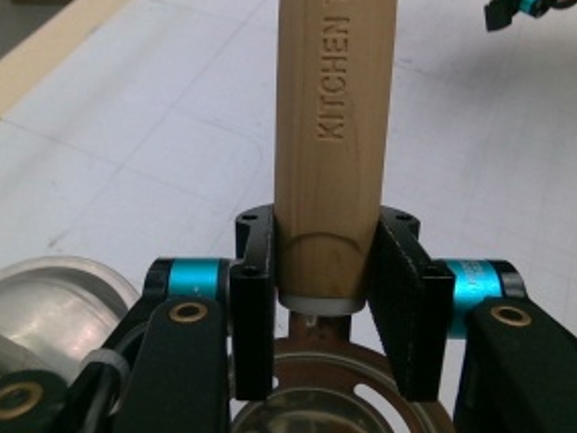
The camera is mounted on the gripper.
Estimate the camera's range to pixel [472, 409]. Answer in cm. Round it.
7 cm.
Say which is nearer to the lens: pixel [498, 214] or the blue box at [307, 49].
I don't see a blue box.
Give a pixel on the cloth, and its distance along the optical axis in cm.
The camera can't see the cloth from here.
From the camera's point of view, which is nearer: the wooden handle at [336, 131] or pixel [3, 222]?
The wooden handle at [336, 131] is nearer.
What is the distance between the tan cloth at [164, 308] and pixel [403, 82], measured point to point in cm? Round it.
I don't see the tan cloth anywhere in the frame.
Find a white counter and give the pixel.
[102, 108]
